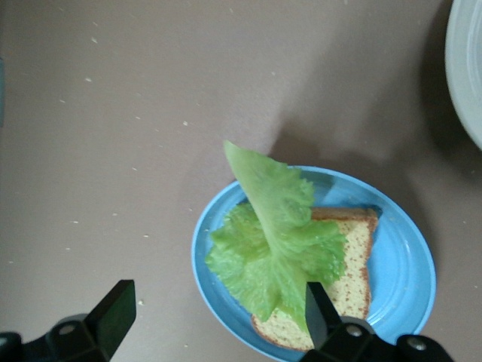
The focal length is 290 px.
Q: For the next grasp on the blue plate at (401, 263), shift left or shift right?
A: The blue plate at (401, 263)? right.
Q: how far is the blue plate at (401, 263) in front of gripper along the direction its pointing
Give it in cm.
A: 6 cm forward.
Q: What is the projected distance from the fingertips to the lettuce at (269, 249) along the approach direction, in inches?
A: 2 in or so.
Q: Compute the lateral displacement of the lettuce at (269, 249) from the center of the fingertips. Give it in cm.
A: Roughly 3 cm to the right for the lettuce at (269, 249).
